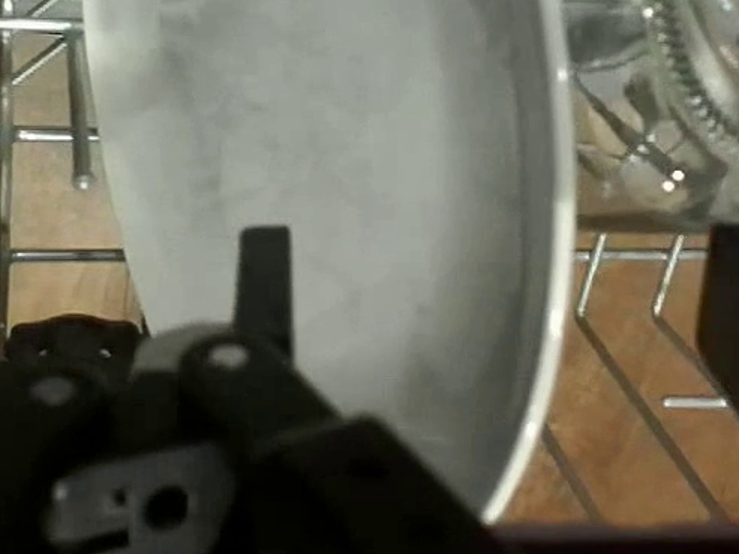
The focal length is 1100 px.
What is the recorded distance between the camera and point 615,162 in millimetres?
191

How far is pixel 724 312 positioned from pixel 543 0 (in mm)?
60

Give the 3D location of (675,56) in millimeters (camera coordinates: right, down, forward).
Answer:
(48, -35, 175)

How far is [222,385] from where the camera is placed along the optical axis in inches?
4.65

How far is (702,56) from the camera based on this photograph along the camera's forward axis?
0.178m

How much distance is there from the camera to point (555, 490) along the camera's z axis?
132.9 cm

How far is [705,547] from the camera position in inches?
3.92

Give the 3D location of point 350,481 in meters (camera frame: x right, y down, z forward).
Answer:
(-0.002, 0.017, 0.096)

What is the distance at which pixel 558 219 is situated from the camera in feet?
0.459

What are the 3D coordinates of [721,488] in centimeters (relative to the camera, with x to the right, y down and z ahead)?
(43.0, 25.7, 140.6)

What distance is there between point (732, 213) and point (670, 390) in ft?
3.704

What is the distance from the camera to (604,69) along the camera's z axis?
183 millimetres

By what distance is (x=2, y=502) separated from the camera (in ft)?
0.322

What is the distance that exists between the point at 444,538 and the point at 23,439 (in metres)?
0.044

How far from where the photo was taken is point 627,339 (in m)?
1.224
